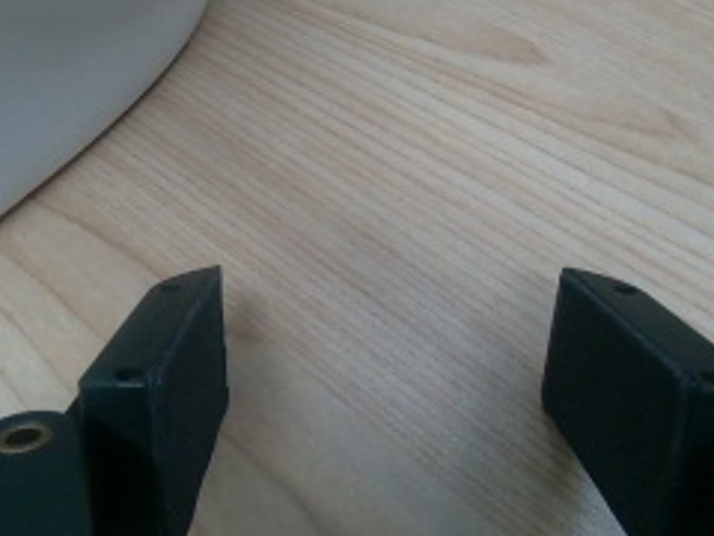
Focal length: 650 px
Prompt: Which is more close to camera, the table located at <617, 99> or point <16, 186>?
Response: Point <16, 186>.

